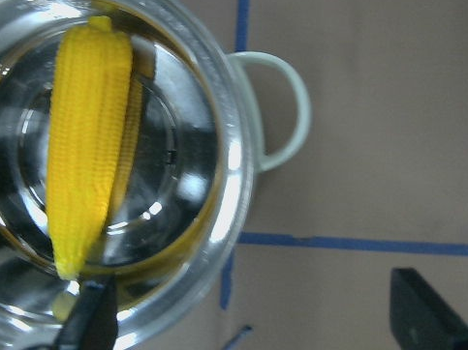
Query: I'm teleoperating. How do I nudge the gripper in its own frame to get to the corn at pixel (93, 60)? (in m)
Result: Left by 0.095 m, up by 0.082 m and forward by 0.145 m
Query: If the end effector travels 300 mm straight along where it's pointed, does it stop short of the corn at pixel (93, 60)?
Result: No
